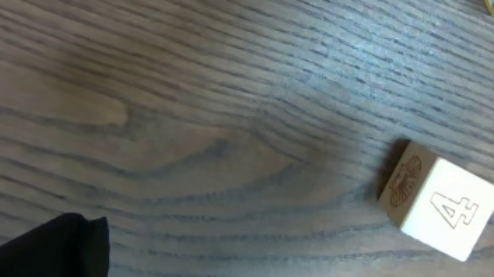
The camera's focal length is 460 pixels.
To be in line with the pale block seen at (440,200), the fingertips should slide 4.5 cm right.
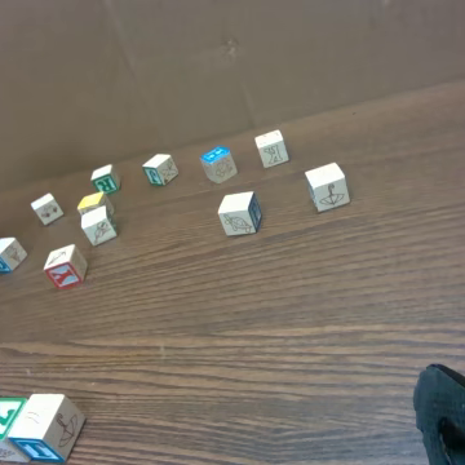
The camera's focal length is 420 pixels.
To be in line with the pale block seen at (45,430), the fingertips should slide 10.6 cm left.
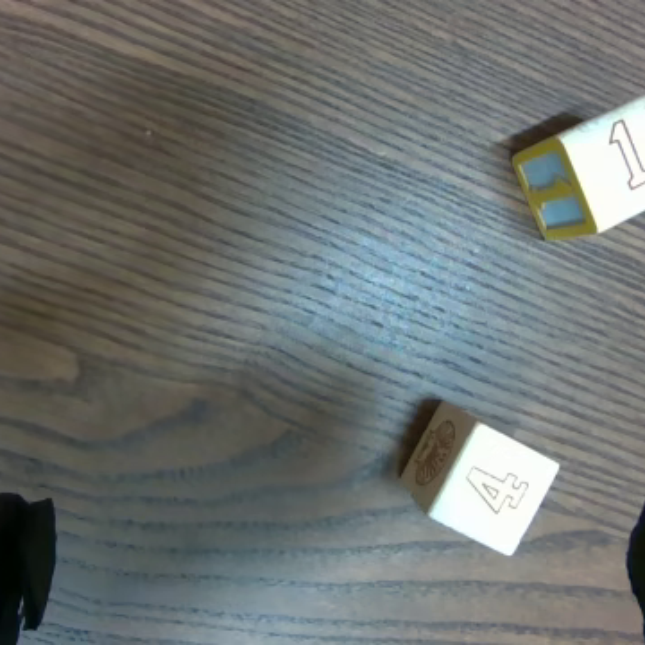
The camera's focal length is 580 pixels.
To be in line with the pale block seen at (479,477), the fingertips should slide 4.5 cm right.
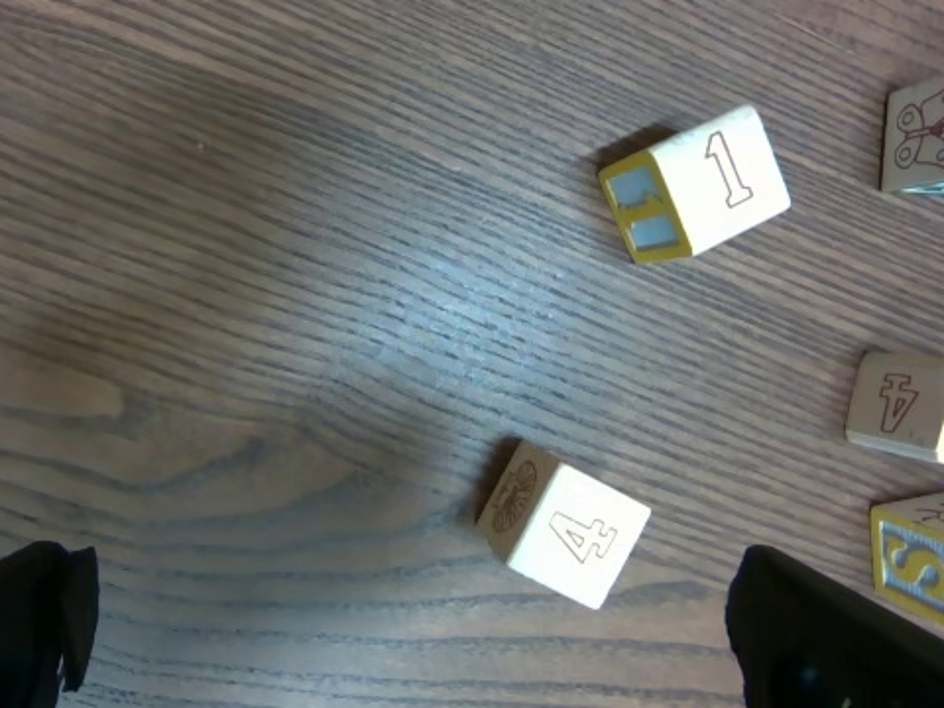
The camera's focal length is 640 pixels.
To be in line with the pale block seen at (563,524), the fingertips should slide 4.5 cm right.
